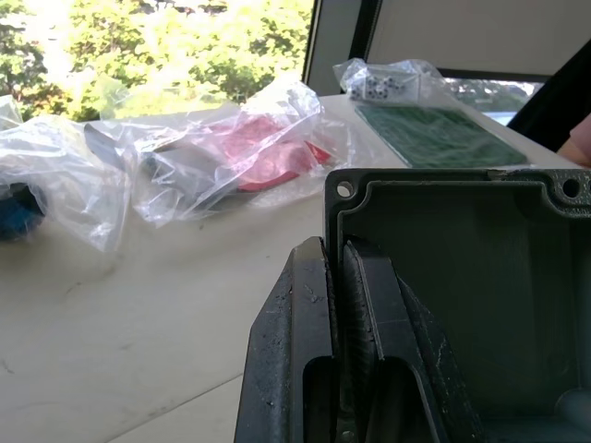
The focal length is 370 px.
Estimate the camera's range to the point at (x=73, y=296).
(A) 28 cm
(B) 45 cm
(A)
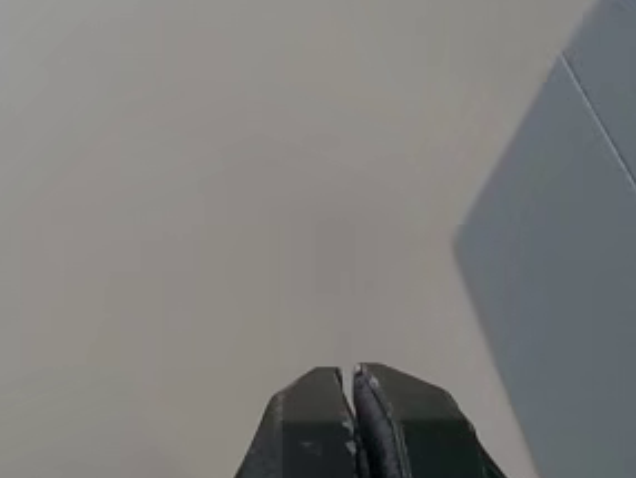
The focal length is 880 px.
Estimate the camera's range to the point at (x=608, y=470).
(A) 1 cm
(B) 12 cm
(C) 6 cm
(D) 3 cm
(B)
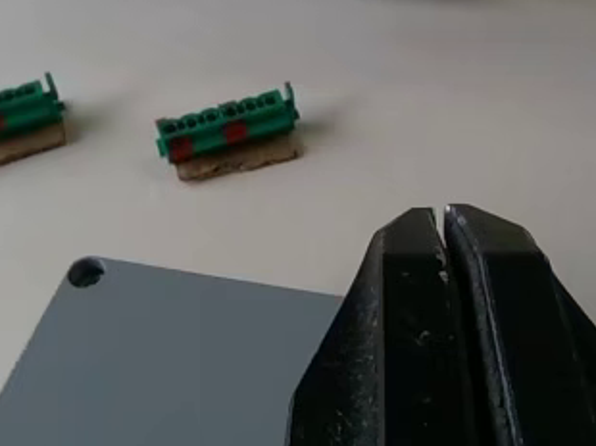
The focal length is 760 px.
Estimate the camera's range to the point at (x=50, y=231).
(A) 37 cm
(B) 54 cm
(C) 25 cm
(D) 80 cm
(C)
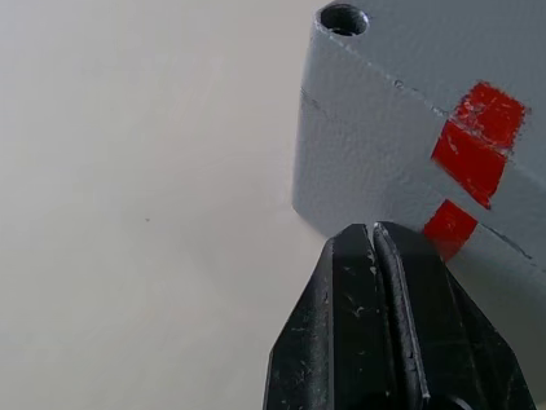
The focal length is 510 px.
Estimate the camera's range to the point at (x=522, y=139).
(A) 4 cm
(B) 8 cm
(B)
